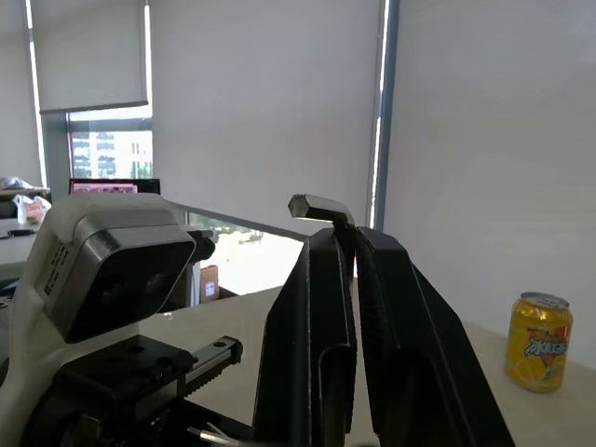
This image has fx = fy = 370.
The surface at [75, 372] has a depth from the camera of 119 mm.
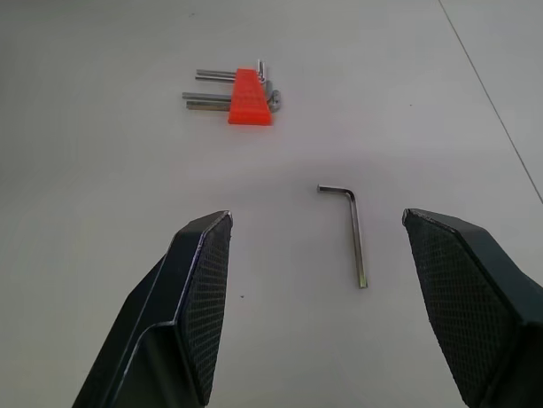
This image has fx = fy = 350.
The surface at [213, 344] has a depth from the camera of 76 mm.
